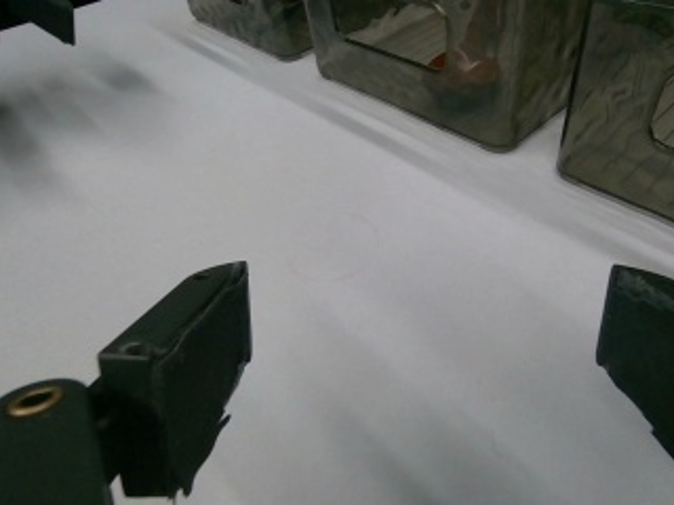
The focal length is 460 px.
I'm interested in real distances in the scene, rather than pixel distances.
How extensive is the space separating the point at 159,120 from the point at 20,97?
140 mm

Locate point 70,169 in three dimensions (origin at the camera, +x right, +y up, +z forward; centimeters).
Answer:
(-15.2, 4.8, 27.6)

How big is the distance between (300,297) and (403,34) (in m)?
0.24

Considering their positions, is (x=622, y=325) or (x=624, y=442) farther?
(x=624, y=442)

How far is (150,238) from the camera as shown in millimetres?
219

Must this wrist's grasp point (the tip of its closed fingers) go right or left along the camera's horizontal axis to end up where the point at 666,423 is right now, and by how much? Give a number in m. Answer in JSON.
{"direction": "right", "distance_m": 0.037}

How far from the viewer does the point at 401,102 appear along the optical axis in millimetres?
251

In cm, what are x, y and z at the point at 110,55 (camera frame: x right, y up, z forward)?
(-18.3, 16.1, 38.9)

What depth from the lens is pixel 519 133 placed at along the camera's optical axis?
0.693 ft

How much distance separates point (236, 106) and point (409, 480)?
9.60 inches

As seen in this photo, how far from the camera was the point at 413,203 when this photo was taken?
0.20 meters

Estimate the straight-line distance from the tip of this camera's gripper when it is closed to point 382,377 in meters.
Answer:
0.05

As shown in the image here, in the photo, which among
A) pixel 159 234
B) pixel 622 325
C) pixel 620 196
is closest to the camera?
pixel 622 325

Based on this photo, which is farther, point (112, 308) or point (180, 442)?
point (112, 308)

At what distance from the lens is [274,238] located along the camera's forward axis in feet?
0.67

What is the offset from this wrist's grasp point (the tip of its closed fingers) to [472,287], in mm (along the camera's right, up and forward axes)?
(31, -6, 55)

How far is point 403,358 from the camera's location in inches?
5.96

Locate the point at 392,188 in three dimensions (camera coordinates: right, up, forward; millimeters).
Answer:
(26, 30, 212)

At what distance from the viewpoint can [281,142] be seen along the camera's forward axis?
0.840 ft

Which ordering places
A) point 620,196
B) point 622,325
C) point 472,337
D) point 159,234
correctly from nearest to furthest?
point 622,325, point 472,337, point 620,196, point 159,234

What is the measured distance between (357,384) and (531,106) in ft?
0.49

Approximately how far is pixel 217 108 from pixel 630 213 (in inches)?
9.49

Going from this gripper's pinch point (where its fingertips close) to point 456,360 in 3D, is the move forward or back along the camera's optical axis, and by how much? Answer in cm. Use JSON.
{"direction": "forward", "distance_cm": 3.6}

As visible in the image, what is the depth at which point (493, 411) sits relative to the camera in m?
0.13

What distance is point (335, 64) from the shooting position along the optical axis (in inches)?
11.05

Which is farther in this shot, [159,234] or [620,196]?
[159,234]
